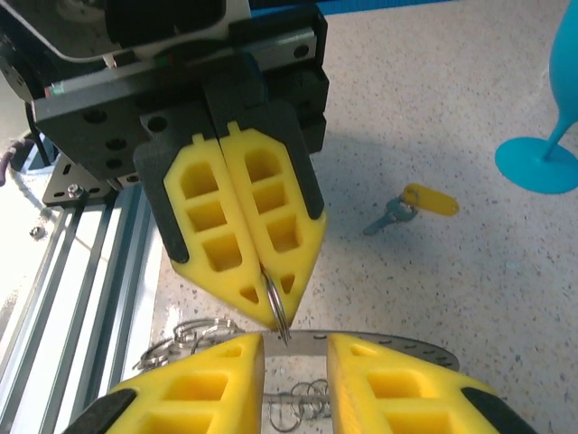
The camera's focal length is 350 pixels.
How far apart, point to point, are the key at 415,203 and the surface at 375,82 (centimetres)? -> 19.4 centimetres
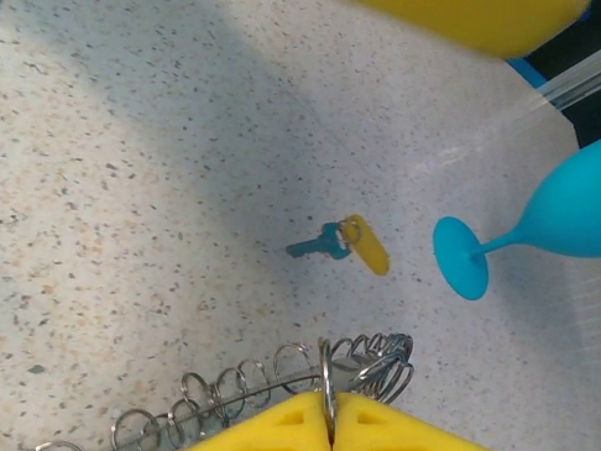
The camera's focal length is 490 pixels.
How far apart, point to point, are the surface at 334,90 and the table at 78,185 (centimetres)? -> 22.0 centimetres
